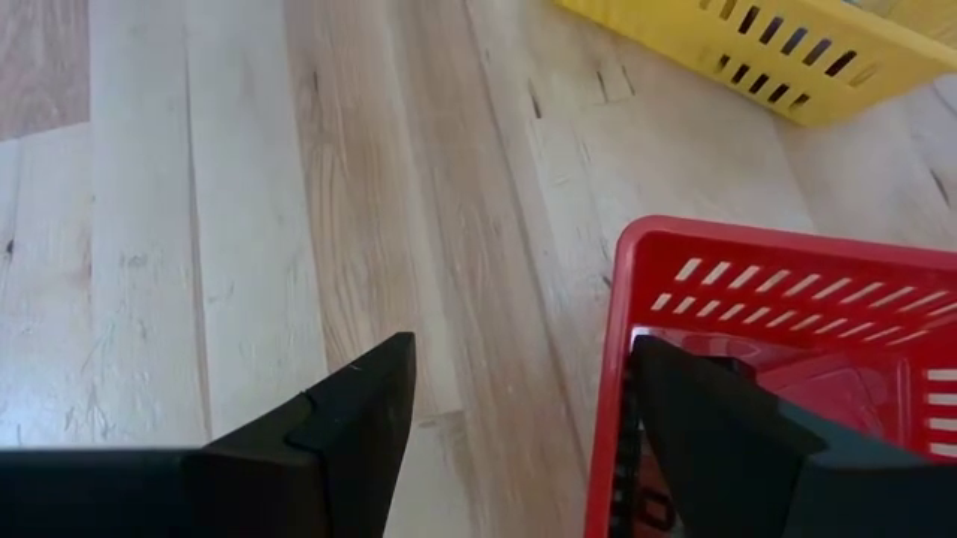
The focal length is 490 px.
<question>What lateral offset separates the red basket at 826,308 from the gripper's fingertips in inches?</question>
<answer>Right 3.2 in</answer>
<question>How far is the red basket at 826,308 beyond where the jaws currently end, along the gripper axis in inches?</question>
<answer>0.9 in</answer>
